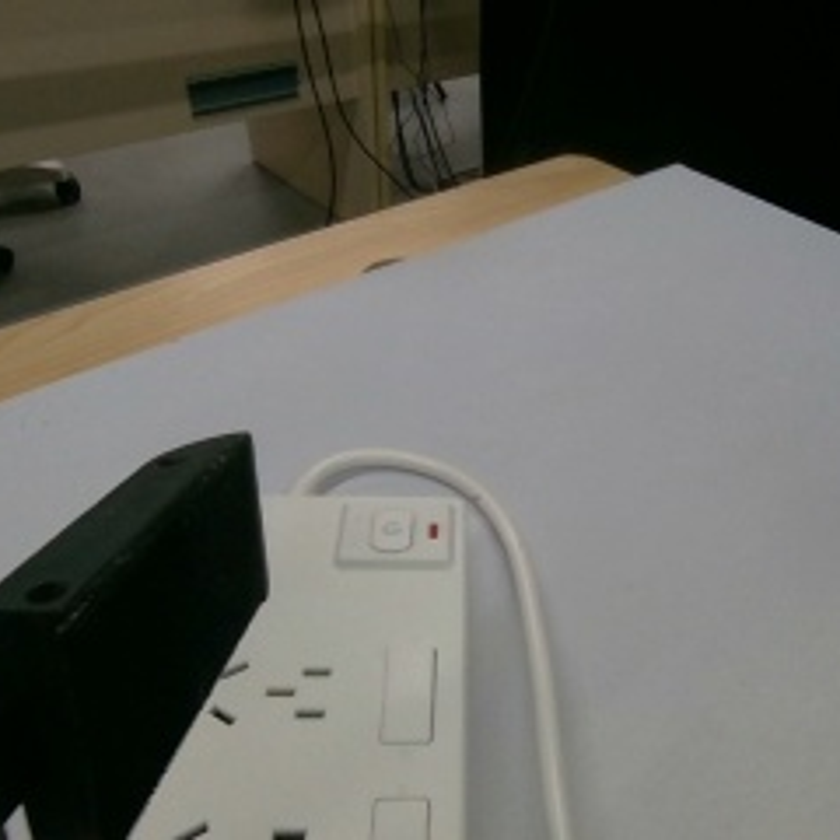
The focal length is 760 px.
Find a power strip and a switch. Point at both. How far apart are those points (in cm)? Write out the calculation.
Power strip: pixel (320, 757), depth ~ 19.6 cm
Switch: pixel (407, 726), depth ~ 20.4 cm
Offset in the image plane ~ 2.2 cm
Depth offset = 20.4 - 19.6 = 0.8 cm
Straight-line distance = sqrt(offset in the image plane**2 + depth offset**2) = sqrt(2.2**2 + 0.8**2) = 2.3 cm
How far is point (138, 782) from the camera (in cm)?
7.2
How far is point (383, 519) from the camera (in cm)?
25.6
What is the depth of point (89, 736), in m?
0.065
